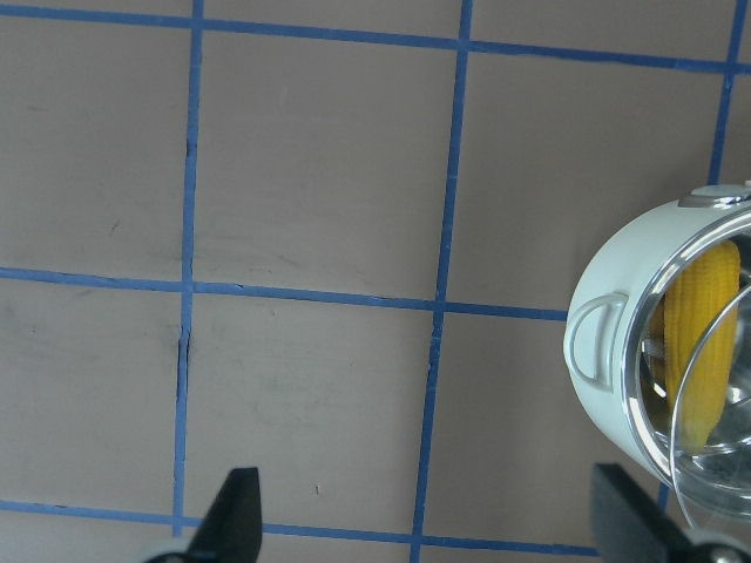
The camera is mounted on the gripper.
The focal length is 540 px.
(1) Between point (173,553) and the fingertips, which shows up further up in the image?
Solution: the fingertips
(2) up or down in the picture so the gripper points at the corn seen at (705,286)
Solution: up
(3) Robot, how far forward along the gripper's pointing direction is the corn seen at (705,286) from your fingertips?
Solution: 26.1 centimeters
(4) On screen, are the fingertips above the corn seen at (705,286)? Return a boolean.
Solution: false
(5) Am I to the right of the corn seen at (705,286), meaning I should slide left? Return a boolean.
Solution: false
